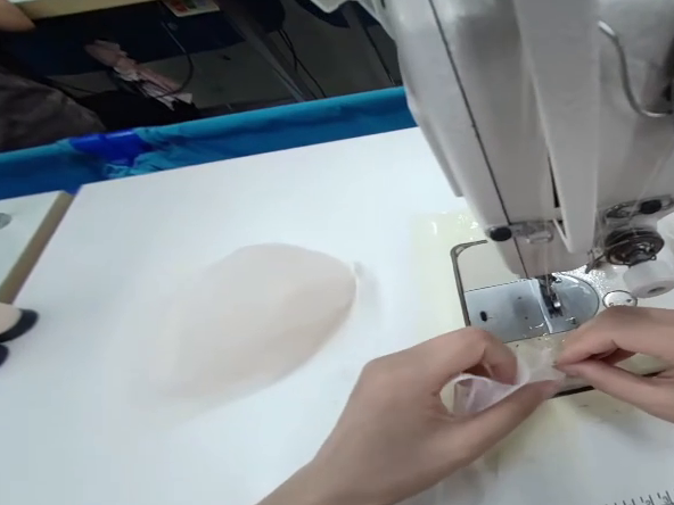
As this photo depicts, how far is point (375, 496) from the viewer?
0.485 ft

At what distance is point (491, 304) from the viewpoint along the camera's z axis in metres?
0.260

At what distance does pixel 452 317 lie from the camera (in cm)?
27.2

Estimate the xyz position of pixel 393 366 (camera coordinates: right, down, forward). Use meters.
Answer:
(0.017, 0.062, 0.161)

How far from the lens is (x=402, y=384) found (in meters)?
0.153

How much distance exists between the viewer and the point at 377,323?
29.9 centimetres

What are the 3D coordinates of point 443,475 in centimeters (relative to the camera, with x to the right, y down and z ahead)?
(3.2, 12.2, 13.9)

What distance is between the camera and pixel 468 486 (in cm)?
18.0

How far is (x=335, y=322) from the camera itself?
12.08 inches

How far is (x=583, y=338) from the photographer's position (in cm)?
13.4

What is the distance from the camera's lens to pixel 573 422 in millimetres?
169

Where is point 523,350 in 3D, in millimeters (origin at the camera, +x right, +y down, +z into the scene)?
(107, 83, 221)

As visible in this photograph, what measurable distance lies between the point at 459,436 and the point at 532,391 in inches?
1.66
